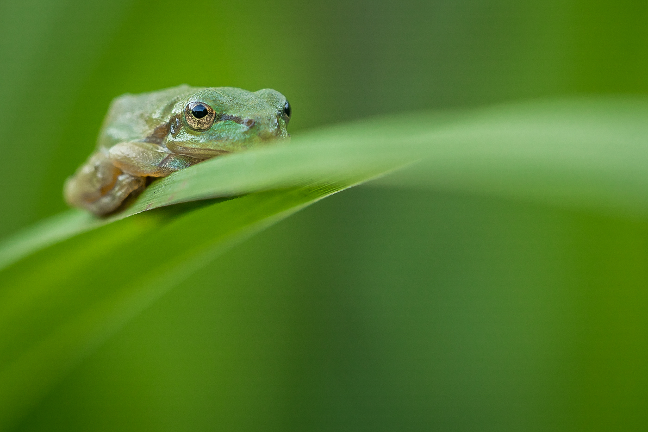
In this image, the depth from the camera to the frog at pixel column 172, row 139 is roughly 9.0 centimetres.
